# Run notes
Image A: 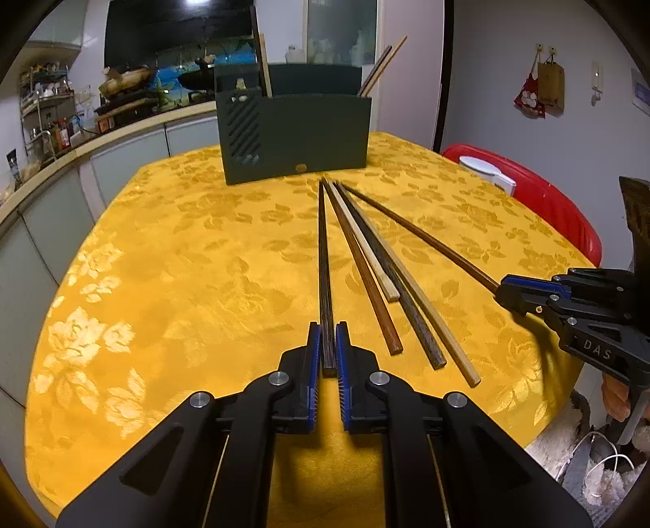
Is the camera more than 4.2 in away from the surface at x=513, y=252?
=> yes
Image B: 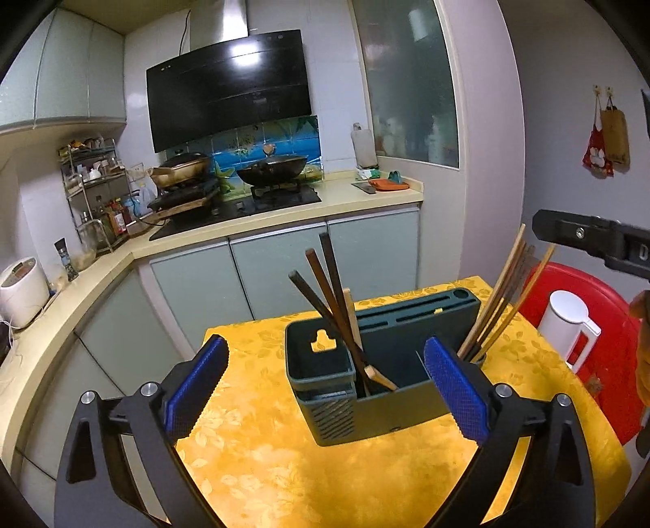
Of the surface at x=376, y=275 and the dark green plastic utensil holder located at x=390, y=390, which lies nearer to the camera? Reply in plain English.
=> The dark green plastic utensil holder located at x=390, y=390 is closer.
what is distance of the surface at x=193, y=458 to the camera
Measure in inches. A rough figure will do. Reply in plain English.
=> Estimated at 10 in.
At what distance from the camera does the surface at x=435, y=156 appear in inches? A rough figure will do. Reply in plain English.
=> Roughly 30 in from the viewpoint.
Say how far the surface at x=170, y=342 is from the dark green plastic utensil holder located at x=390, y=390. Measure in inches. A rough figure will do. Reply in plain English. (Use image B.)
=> Straight line: 45 in.
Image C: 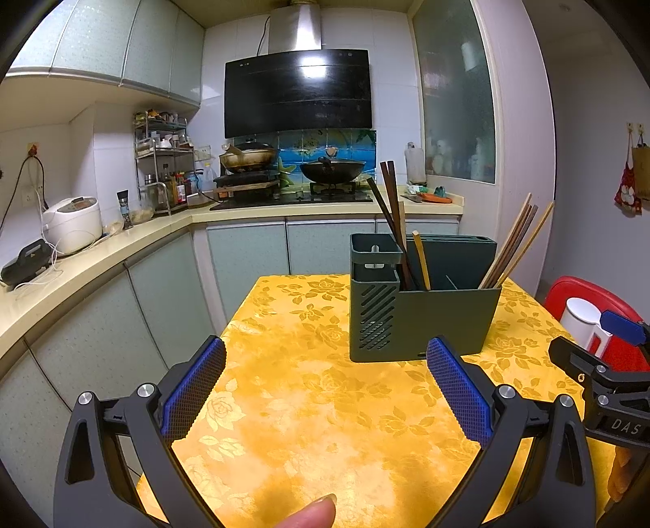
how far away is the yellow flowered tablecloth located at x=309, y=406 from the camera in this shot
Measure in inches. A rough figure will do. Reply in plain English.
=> It's roughly 10 in from the lens.
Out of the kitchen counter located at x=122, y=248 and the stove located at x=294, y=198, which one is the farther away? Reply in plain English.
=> The stove lies farther out.
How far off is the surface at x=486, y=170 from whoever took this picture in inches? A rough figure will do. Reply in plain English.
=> 29 in or so.
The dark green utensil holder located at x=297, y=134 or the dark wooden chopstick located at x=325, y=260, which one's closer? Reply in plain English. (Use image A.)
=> It's the dark wooden chopstick.
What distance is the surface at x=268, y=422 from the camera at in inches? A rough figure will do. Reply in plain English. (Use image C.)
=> Roughly 10 in from the viewpoint.
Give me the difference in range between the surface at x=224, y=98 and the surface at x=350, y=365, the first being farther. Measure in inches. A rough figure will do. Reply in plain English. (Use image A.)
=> The gap is 6 in.
